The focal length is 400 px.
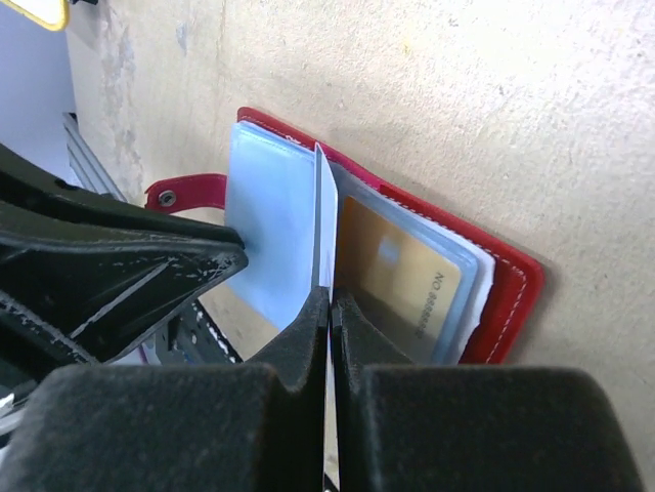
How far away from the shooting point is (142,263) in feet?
0.557

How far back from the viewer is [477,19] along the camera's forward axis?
0.105m

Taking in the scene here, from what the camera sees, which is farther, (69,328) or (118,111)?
(118,111)

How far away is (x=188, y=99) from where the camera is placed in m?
0.250

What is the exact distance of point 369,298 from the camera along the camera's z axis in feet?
0.463

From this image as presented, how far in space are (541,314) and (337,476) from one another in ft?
0.227

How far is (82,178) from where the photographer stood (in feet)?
1.792

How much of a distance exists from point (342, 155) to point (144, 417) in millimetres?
132

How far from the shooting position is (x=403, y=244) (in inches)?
4.83

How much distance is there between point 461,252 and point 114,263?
0.137 m

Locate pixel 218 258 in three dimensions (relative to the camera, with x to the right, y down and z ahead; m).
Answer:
(-0.053, 0.003, 0.185)

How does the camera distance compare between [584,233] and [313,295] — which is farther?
[313,295]

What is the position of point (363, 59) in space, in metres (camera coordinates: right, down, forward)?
(0.010, -0.066, 0.137)

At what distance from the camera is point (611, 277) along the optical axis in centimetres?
9.4

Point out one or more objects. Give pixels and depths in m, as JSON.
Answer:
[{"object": "gold card", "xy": [394, 272], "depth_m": 0.128}]

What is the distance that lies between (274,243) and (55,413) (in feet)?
0.505

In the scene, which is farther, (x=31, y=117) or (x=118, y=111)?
(x=31, y=117)

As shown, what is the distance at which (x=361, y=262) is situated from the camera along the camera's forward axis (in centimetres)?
14.2
